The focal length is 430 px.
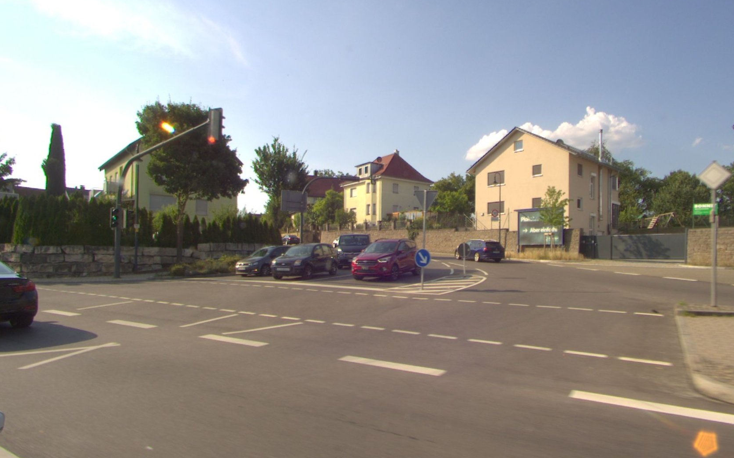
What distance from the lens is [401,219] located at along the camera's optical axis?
163 feet

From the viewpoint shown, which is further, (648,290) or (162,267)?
(162,267)

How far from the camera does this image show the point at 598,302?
10.6 metres

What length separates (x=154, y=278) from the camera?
20977mm

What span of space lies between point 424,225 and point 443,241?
6.10 m

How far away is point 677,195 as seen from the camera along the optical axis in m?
51.1

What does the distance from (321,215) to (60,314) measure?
63517mm

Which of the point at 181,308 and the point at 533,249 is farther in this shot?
the point at 533,249

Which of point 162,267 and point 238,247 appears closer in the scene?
point 162,267

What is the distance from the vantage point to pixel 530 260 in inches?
1154

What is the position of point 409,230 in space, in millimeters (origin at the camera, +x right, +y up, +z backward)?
(4585, -144, -46587)

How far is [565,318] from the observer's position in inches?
340

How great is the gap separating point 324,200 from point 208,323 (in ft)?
232

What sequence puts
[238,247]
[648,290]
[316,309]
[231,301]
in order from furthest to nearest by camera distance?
[238,247] → [648,290] → [231,301] → [316,309]

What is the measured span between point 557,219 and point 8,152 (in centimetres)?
3310

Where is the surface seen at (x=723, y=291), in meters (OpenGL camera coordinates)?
(11.12, -1.87, -12.91)

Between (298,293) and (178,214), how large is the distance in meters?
16.3

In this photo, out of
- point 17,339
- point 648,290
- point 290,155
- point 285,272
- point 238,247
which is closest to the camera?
point 17,339

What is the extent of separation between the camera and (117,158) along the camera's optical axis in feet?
147

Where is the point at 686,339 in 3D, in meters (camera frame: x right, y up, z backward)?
(5.08, -1.68, -6.58)

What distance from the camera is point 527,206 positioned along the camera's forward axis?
1521 inches

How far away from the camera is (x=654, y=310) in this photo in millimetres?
9433

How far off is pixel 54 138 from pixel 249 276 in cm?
3709
